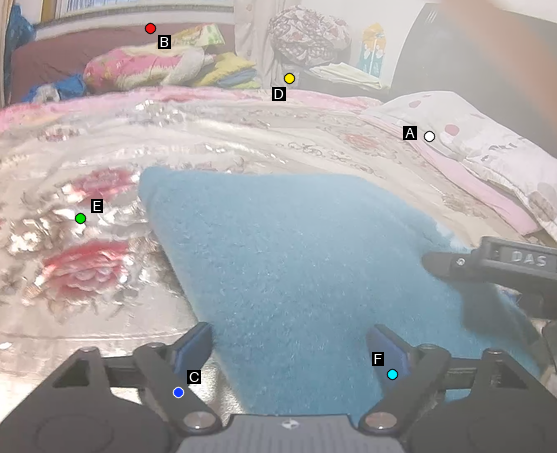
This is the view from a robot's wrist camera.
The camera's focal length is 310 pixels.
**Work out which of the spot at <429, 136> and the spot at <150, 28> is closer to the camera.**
spot at <429, 136>

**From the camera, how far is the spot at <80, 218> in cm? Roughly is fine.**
29

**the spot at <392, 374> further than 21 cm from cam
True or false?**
False.

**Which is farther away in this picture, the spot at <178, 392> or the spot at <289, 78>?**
spot at <289, 78>

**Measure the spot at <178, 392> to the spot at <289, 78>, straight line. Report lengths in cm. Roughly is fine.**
205

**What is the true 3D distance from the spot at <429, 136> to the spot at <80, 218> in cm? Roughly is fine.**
76

